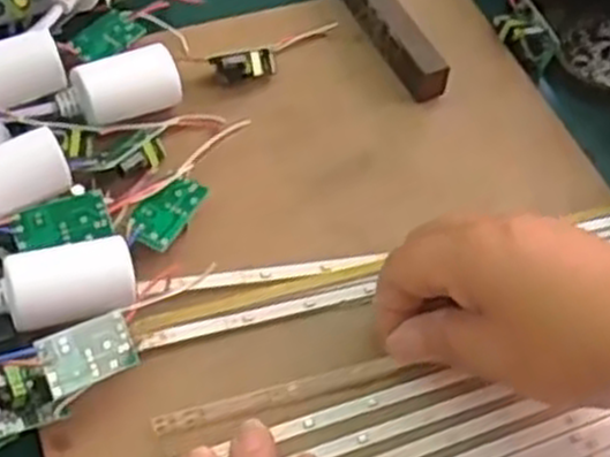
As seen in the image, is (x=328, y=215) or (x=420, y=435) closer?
(x=420, y=435)

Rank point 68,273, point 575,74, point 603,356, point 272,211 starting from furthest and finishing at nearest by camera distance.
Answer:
1. point 575,74
2. point 272,211
3. point 68,273
4. point 603,356

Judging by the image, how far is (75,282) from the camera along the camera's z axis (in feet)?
1.08

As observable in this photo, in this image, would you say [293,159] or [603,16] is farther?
[603,16]

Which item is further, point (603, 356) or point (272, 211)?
point (272, 211)

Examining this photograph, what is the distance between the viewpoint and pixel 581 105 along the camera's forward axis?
45.3 centimetres

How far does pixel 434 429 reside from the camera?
345 mm

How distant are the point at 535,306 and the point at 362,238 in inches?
4.46

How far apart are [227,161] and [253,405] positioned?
0.378 ft

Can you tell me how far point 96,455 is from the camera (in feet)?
1.09

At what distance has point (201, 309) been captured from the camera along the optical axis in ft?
1.19

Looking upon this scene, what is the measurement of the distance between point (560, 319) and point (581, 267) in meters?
0.02

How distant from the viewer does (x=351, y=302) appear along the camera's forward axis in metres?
0.37

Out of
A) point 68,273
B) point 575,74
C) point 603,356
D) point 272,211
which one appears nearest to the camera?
point 603,356

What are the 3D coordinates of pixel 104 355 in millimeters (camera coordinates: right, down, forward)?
(-71, 45, 330)

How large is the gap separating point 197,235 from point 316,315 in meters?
0.06

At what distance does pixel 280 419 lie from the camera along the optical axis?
0.34 meters

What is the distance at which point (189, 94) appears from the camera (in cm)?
42.4

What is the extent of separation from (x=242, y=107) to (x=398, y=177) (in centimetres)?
8.0

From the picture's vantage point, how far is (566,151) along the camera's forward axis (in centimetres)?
42.8

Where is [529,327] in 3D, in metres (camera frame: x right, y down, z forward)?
(0.073, 0.032, 0.297)

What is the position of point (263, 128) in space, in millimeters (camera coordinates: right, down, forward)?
(-19, -46, 422)

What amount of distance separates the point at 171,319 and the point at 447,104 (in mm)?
172
